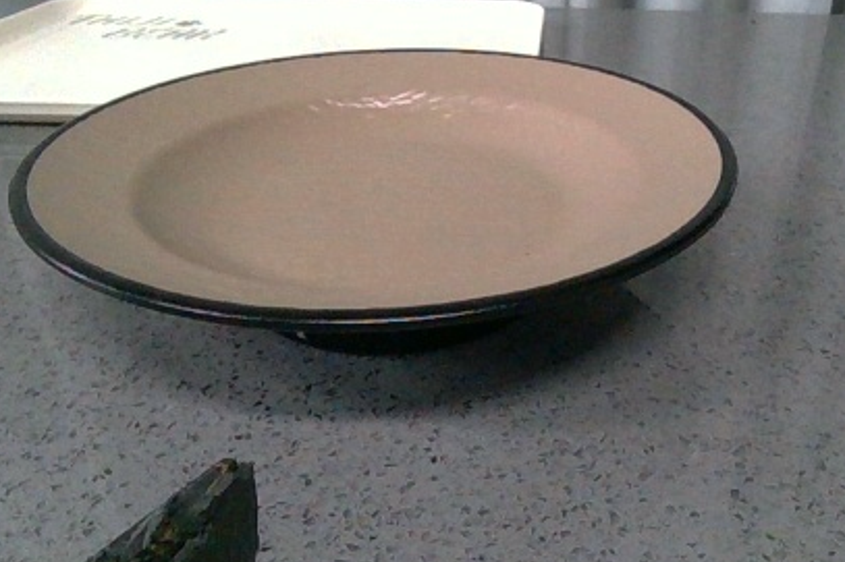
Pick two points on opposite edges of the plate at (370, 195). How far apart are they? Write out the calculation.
True size ≈ 19.8 cm
Edge pixels: (11, 209), (731, 190)
Size in the image = √((731 − 11)² + (209 − 190)²) = 720 px
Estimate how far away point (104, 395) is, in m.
0.231
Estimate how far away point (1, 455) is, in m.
0.209
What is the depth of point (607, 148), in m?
0.302
